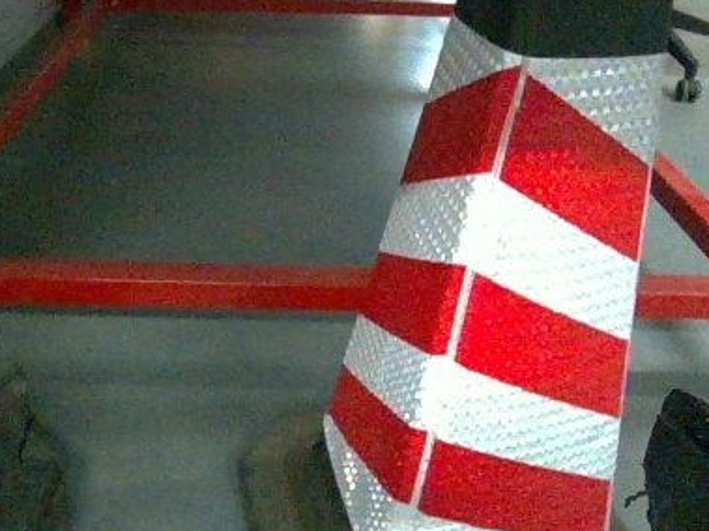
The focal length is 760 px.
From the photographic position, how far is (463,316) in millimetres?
501

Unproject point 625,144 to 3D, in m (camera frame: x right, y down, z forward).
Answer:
(0.162, -0.074, 0.475)

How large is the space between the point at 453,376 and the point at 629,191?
0.533ft

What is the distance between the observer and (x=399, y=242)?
574 millimetres

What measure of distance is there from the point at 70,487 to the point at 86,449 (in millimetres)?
51

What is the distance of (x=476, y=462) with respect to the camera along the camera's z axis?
55.4 cm

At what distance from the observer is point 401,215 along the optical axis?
572mm

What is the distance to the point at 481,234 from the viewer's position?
48.0cm

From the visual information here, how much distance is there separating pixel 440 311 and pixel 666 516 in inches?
16.10

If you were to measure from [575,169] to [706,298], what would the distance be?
518mm

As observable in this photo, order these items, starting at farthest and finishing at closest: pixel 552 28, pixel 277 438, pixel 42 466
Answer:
pixel 277 438 → pixel 42 466 → pixel 552 28

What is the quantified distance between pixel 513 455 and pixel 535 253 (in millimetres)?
161

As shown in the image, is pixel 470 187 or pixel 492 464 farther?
pixel 492 464

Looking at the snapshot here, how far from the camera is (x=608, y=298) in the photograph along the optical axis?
525 mm

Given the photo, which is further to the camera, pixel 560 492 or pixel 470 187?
pixel 560 492

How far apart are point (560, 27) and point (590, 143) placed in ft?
0.24

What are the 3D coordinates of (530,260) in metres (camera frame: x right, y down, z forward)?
(0.109, -0.003, 0.492)

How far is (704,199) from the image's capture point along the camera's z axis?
1.12 metres

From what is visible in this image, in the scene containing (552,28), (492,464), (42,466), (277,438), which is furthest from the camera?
(277,438)

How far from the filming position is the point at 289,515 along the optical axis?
28.69 inches

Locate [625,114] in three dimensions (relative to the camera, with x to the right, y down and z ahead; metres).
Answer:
(0.159, -0.090, 0.466)

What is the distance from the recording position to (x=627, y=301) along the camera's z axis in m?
0.53
